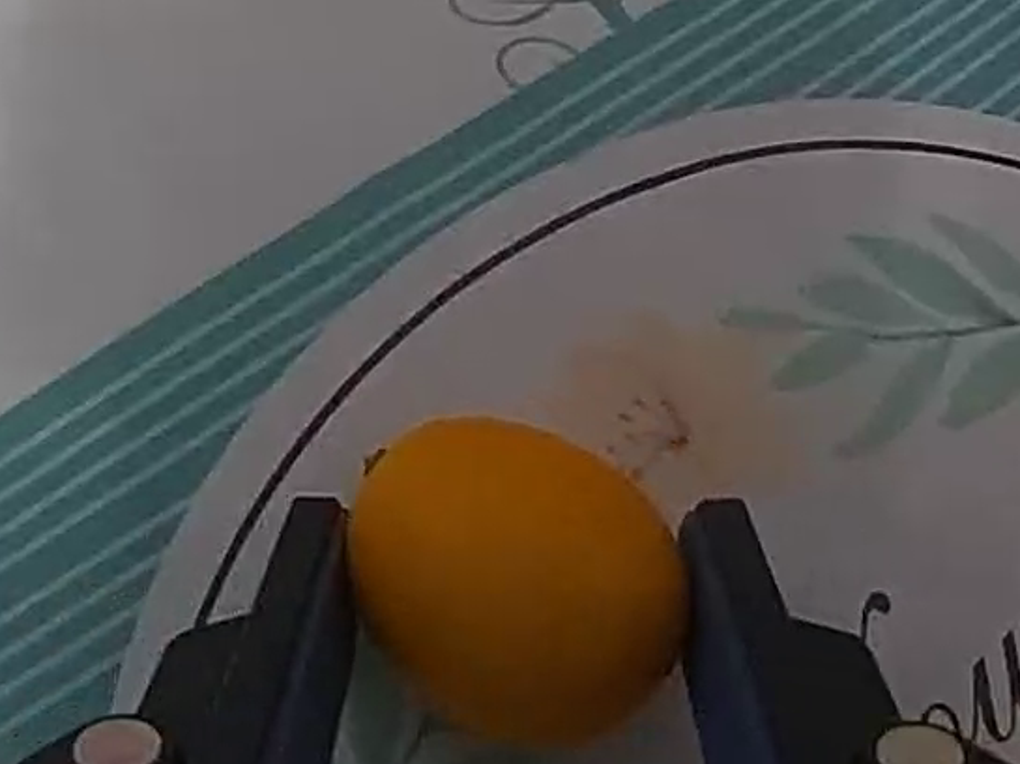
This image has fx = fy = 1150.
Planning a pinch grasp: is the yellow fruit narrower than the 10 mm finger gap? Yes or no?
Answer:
No.
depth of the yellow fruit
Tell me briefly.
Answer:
The estimated depth of the yellow fruit from the camera is 103 mm.
